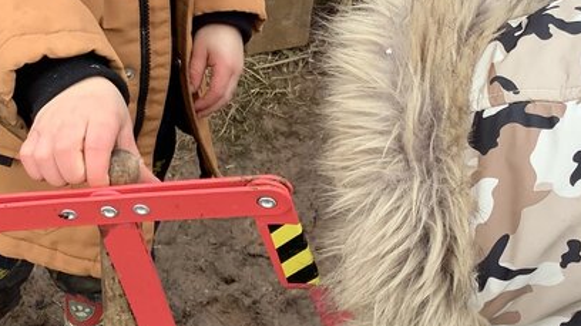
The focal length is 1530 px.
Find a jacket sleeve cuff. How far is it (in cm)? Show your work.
Location: (59, 80)
Edges: (14, 93), (110, 67)
Apparent span = √((110 - 14)² + (93 - 67)²) = 99 px
Real span ≈ 8.4 cm
Depth = focal length × real span / apparent span = 1530 × 8.4 / 99 = 129.8 cm
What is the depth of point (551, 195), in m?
1.250
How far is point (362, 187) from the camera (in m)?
1.381
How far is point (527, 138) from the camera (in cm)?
126.5
